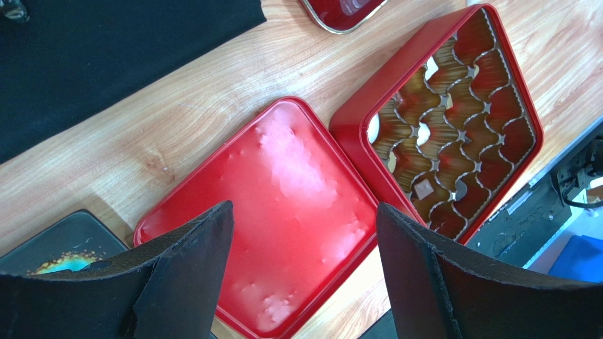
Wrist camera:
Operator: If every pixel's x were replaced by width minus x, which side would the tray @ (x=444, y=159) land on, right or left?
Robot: Left
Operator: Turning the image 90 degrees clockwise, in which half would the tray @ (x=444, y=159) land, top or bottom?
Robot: Bottom
